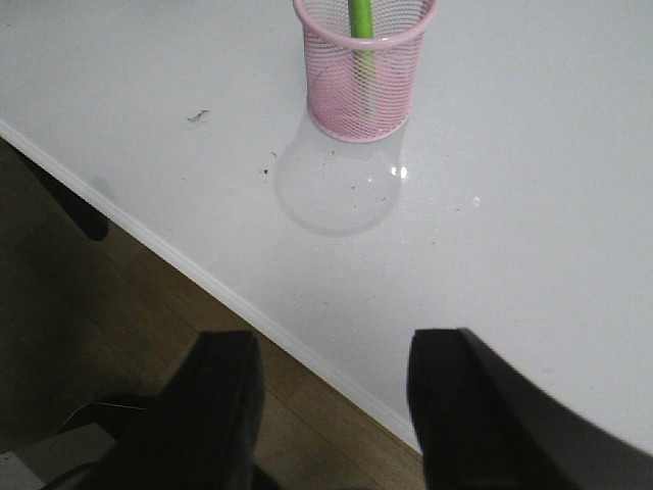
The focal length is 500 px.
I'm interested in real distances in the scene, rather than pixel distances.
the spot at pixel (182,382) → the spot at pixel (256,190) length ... 11.0 inches.
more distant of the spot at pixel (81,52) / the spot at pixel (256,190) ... The spot at pixel (81,52).
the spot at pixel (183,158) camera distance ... 14.8 inches.
